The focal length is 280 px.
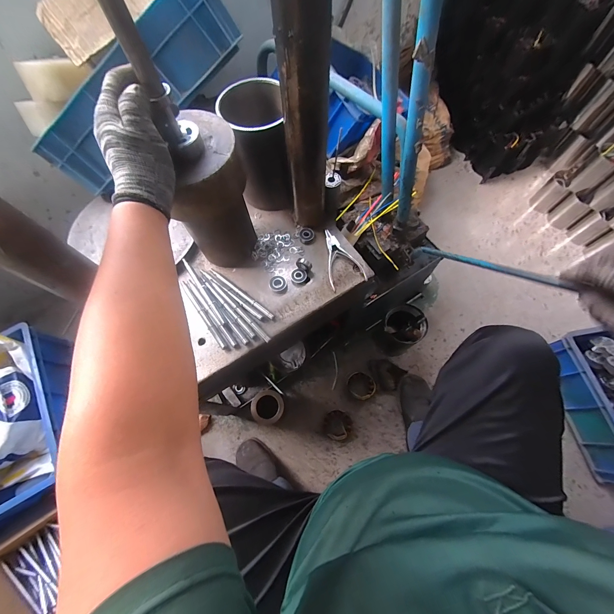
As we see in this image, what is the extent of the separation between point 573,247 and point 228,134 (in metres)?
1.272

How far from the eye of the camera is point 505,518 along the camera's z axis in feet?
0.924

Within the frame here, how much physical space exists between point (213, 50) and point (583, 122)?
4.479ft

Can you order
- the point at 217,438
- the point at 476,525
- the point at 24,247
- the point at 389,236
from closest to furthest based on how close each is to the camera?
1. the point at 476,525
2. the point at 24,247
3. the point at 389,236
4. the point at 217,438

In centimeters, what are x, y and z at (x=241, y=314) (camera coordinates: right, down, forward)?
(-11.8, 1.4, 50.3)

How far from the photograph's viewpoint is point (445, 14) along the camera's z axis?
1032 millimetres

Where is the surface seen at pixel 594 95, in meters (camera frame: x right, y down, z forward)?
(1.031, -0.759, 0.999)

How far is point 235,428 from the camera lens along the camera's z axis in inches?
33.29

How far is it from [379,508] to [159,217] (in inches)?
16.73

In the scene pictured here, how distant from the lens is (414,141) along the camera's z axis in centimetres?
46.2

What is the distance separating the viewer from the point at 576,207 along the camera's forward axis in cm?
100.7

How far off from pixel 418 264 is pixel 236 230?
1.618 feet

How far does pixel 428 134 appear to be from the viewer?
1.112 m

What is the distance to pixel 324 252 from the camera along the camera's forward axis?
1.833 feet

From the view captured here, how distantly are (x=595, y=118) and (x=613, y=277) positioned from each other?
126.9 cm

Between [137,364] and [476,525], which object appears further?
[476,525]

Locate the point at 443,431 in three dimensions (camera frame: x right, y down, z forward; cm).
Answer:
(22.3, 20.3, 45.3)

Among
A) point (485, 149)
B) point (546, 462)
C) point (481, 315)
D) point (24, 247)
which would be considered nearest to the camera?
point (24, 247)

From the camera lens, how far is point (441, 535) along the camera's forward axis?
10.81 inches

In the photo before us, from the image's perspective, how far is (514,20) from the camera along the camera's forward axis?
89.6 cm

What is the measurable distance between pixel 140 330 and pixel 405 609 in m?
0.297

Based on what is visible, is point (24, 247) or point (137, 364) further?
point (24, 247)

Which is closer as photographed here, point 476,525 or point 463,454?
point 476,525
